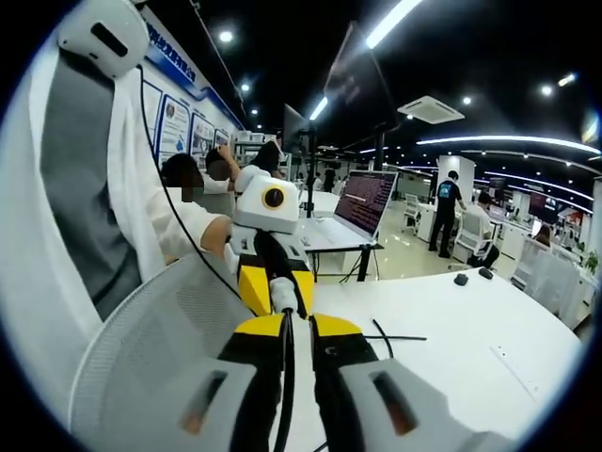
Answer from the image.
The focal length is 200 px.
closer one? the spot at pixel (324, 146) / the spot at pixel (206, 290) The spot at pixel (206, 290).
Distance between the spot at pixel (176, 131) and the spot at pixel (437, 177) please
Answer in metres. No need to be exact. Approximately 6.5 meters.
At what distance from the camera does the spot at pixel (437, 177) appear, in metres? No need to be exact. Approximately 4.9 meters.
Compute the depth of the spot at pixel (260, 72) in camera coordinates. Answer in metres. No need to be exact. Approximately 2.7 meters.
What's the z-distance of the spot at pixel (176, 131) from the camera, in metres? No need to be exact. Approximately 1.9 meters.
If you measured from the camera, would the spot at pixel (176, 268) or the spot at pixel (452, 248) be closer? The spot at pixel (176, 268).
